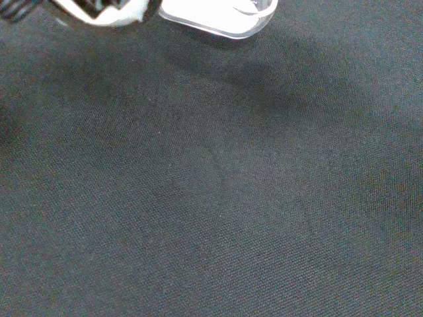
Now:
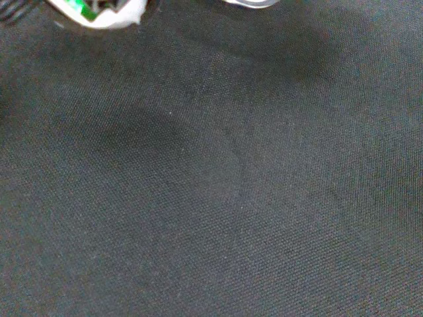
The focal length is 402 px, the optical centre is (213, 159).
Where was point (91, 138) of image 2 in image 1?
[89, 155]
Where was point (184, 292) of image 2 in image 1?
[169, 289]
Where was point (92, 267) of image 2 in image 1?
[89, 268]
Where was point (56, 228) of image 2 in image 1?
[58, 233]
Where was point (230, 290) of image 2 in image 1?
[209, 287]
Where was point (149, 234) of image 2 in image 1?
[138, 239]
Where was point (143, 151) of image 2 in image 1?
[134, 166]
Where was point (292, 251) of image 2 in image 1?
[263, 253]
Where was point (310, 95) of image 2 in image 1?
[283, 116]
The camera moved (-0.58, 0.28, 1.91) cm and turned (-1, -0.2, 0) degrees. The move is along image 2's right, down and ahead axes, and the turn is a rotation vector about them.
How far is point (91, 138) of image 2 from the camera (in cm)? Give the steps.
In image 1: (89, 155)
Lens distortion: small
With the camera's turn undone = (89, 155) rotated by (1, 0.2, 0) degrees = (90, 148)
Disparity in y = 148 − 138 = 10 px
Pixels from centre = 148 − 159 = -11 px
Depth = (focal length × move down − pixels from centre × move ahead) / disparity = (402 × 0.28 − (-11) × 1.91) / 10 = (112.56 − (-21.01)) / 10 = 133.57 / 10 = 13.4 cm
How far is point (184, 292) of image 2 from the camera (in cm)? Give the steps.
In image 1: (169, 289)
Lens distortion: small
With the camera's turn undone = (169, 289) rotated by (1, 0.2, 0) degrees = (171, 281)
Disparity in x = 171 − 184 = -13 px
Pixels from centre = 171 − 213 = -42 px
Depth = (focal length × move right − pixels from centre × move ahead) / disparity = (402 × (-0.58) − (-42) × 1.91) / (-13) = (-233.16 − (-80.22)) / (-13) = -152.94 / (-13) = 11.8 cm
